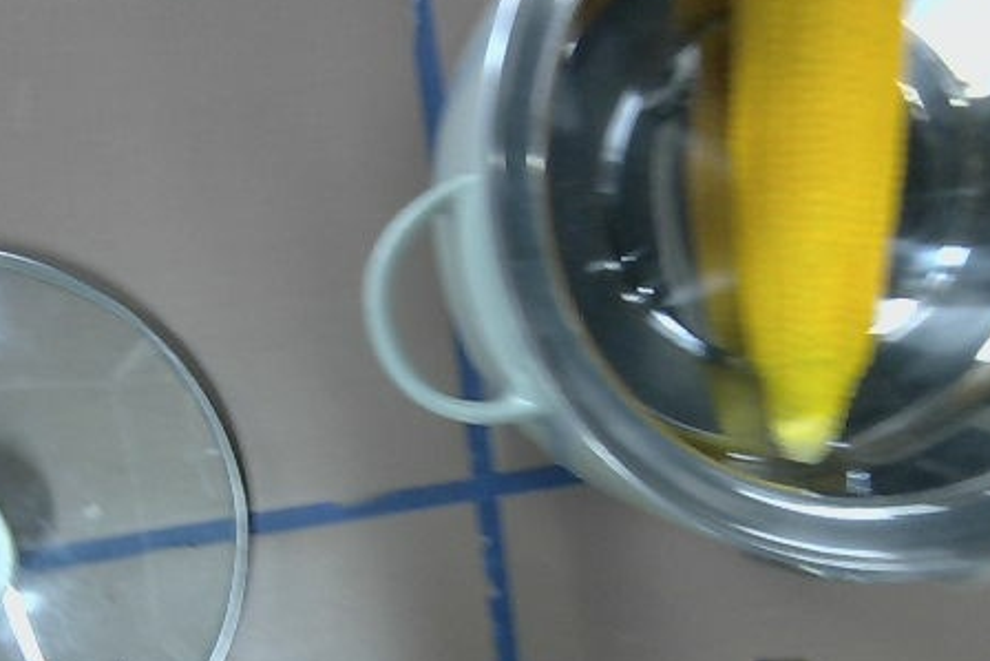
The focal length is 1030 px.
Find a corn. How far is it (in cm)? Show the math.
Position in the image: (816, 124)
Edge pixels: (731, 182), (901, 189)
Apparent size = sqrt((901 - 731)^2 + (189 - 182)^2) = 170 px
Real size: about 5.0 cm
Depth = focal length * real size / apparent size = 1030 * 5.0 / 170 = 30.3 cm
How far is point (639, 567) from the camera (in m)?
0.414
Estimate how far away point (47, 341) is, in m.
0.402
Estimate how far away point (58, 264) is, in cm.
39.9
